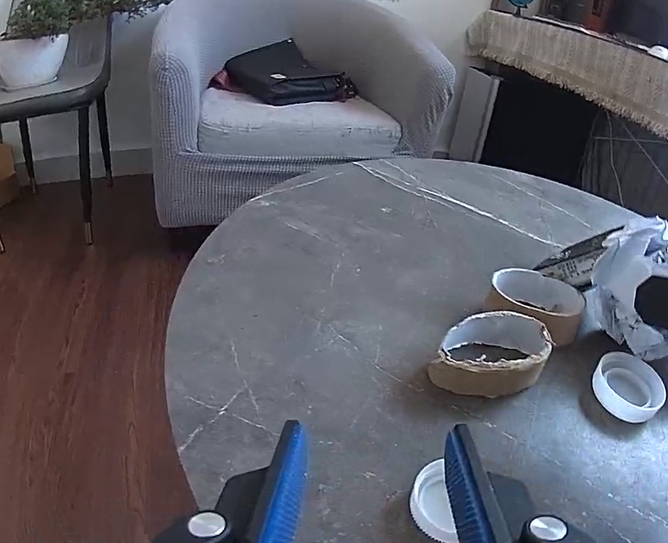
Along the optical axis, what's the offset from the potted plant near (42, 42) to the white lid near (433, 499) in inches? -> about -32.3 in
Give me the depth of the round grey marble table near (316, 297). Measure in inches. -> about 9.5 in
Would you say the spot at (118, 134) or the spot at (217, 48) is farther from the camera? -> the spot at (118, 134)
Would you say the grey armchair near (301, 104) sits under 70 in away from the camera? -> yes
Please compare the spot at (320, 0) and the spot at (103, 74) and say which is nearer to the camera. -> the spot at (103, 74)
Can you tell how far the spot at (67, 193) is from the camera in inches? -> about 57.2 in
